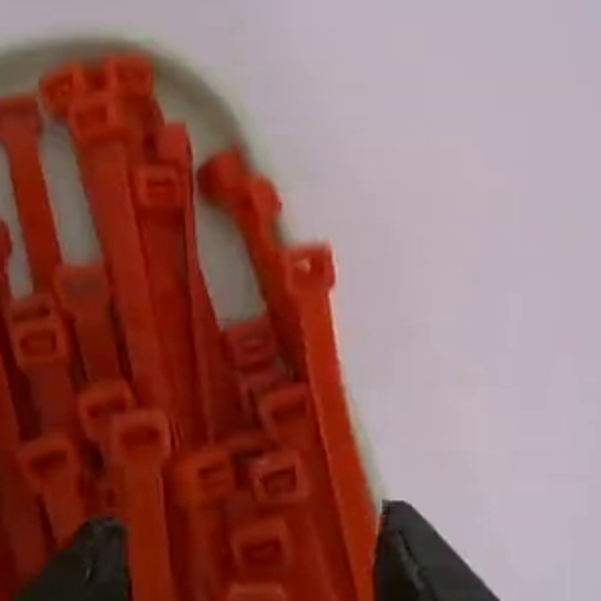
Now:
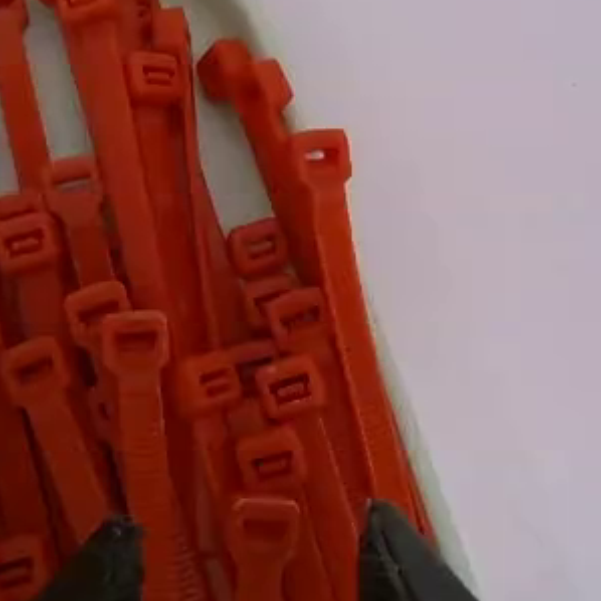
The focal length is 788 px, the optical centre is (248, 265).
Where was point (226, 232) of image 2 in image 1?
[221, 328]
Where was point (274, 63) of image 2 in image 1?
[266, 182]
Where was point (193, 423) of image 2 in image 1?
[192, 516]
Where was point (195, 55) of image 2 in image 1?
[195, 165]
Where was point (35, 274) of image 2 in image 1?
[48, 370]
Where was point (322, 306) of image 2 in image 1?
[308, 406]
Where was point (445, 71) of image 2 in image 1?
[424, 172]
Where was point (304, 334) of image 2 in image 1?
[292, 429]
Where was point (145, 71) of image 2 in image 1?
[149, 185]
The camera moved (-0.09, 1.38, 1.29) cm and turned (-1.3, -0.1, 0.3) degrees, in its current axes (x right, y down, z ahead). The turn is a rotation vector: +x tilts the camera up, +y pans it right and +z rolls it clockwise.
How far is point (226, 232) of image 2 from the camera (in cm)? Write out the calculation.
In image 1: (221, 328)
Lens distortion: small
With the camera's turn undone = (221, 328) rotated by (1.3, 0.1, -0.3) degrees = (223, 310)
Parallax in y = 310 − 232 = 78 px
Pixels from centre = 310 − 265 = 45 px
Depth = (focal length × move down − pixels from centre × move ahead) / parallax = (788 × 1.38 − 45 × 1.29) / 78 = (1087.44 − 58.05) / 78 = 1029.39 / 78 = 13.2 cm
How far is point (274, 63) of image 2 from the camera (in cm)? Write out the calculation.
In image 1: (266, 182)
Lens distortion: small
With the camera's turn undone = (266, 182) rotated by (1.3, 0.1, -0.3) degrees = (267, 164)
Parallax in y = 164 − 63 = 101 px
Pixels from centre = 164 − 265 = -101 px
Depth = (focal length × move down − pixels from centre × move ahead) / parallax = (788 × 1.38 − (-101) × 1.29) / 101 = (1087.44 − (-130.29)) / 101 = 1217.73 / 101 = 12.1 cm
